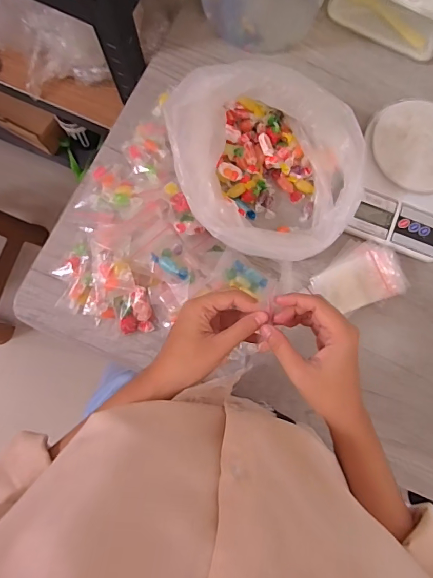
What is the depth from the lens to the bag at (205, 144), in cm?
47.6
